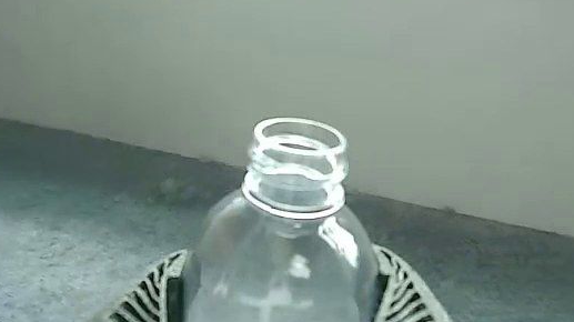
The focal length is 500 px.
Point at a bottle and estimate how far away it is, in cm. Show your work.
Location: (281, 305)
Edges: (187, 271), (375, 282)
Size in pixels = √((375 - 187)² + (282 - 271)²) = 188 px
Actual size ≈ 4.3 cm
Depth = focal length · actual size / size in pixels = 500 · 4.3 / 188 = 11.4 cm
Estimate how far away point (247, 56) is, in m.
0.481
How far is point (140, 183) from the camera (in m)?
0.481
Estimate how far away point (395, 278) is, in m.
0.112
